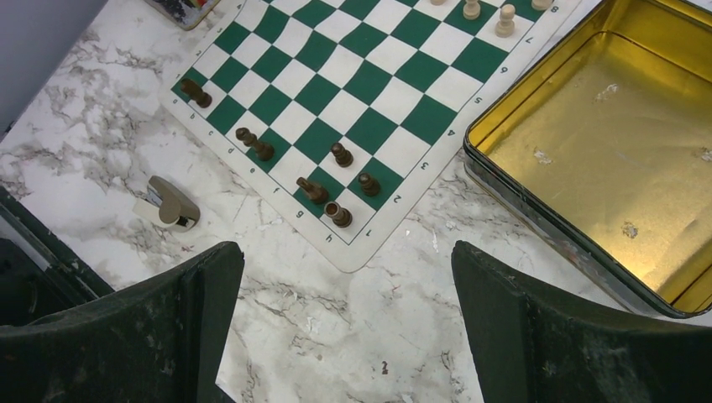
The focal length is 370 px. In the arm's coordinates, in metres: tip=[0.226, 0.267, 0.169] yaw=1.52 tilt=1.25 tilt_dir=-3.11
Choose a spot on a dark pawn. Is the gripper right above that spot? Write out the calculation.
Dark pawn: pixel (263, 149)
Where the gripper would land: (404, 294)
Offset right in the image ≈ -0.123 m
Offset up in the image ≈ 0.138 m
Image right, in the arm's axes = (cos(yaw), sin(yaw)) = (cos(1.52), sin(1.52)) = (0.051, 0.999)
Image up, in the arm's axes = (-sin(yaw), cos(yaw)) = (-0.999, 0.051)
Move = offset right * image right + offset up * image up = -0.123 * (0.051, 0.999) + 0.138 * (-0.999, 0.051) = (-0.144, -0.116) m
New position = tip + move = (0.226, 0.267) + (-0.144, -0.116) = (0.082, 0.151) m
Distance to move = sqrt((-0.144)^2 + (-0.116)^2) = 0.185 m
Lined up (within 0.02 m)? 0.185 >= 0.02, so no
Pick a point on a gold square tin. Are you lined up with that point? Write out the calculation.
Gold square tin: pixel (592, 138)
Where the gripper would land: (404, 294)
Offset right in the image ≈ 0.154 m
Offset up in the image ≈ 0.109 m
Image right, in the arm's axes = (cos(yaw), sin(yaw)) = (cos(1.52), sin(1.52)) = (0.051, 0.999)
Image up, in the arm's axes = (-sin(yaw), cos(yaw)) = (-0.999, 0.051)
Move = offset right * image right + offset up * image up = 0.154 * (0.051, 0.999) + 0.109 * (-0.999, 0.051) = (-0.101, 0.159) m
New position = tip + move = (0.226, 0.267) + (-0.101, 0.159) = (0.125, 0.426) m
Distance to move = sqrt((-0.101)^2 + 0.159^2) = 0.188 m
Lined up (within 0.02 m)? 0.188 >= 0.02, so no
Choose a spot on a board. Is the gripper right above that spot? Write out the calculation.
Board: pixel (372, 75)
Where the gripper would land: (404, 294)
Offset right in the image ≈ -0.018 m
Offset up in the image ≈ 0.206 m
Image right, in the arm's axes = (cos(yaw), sin(yaw)) = (cos(1.52), sin(1.52)) = (0.051, 0.999)
Image up, in the arm's axes = (-sin(yaw), cos(yaw)) = (-0.999, 0.051)
Move = offset right * image right + offset up * image up = -0.018 * (0.051, 0.999) + 0.206 * (-0.999, 0.051) = (-0.207, -0.007) m
New position = tip + move = (0.226, 0.267) + (-0.207, -0.007) = (0.019, 0.260) m
Distance to move = sqrt((-0.207)^2 + (-0.007)^2) = 0.207 m
Lined up (within 0.02 m)? 0.207 >= 0.02, so no
